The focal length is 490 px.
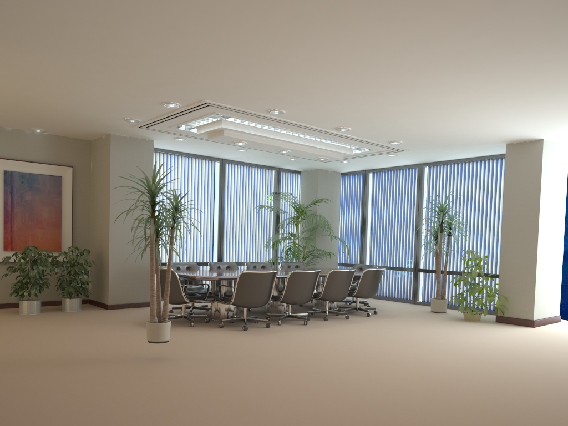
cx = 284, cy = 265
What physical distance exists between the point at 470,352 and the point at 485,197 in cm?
465

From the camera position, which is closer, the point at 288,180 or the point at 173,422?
the point at 173,422

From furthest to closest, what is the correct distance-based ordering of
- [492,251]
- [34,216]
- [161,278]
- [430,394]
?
1. [492,251]
2. [34,216]
3. [161,278]
4. [430,394]

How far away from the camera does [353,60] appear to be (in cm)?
472

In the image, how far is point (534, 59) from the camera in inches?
179

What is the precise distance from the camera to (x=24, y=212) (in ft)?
27.5

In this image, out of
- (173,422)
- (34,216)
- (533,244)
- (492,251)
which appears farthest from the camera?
(492,251)

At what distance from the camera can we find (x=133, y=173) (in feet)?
28.5

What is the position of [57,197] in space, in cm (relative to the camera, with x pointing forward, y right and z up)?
(871, -403, 120)

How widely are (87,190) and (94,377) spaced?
18.4ft

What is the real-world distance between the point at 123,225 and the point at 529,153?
274 inches

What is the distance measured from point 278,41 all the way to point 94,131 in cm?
505

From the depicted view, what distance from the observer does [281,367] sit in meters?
4.96

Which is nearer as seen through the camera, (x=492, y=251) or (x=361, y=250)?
(x=492, y=251)

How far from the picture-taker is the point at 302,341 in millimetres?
6267

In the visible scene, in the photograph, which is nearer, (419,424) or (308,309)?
(419,424)

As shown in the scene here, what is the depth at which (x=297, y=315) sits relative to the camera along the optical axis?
25.2 feet

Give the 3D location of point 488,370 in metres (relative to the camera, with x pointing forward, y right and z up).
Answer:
(5.08, 2.12, -1.10)

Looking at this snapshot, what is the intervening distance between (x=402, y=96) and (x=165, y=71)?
2.74 meters

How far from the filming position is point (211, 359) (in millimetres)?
5219

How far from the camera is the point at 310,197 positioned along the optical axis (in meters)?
11.9

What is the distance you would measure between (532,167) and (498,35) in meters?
4.52

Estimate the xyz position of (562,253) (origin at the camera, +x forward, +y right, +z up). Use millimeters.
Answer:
(8602, 4892, 208)
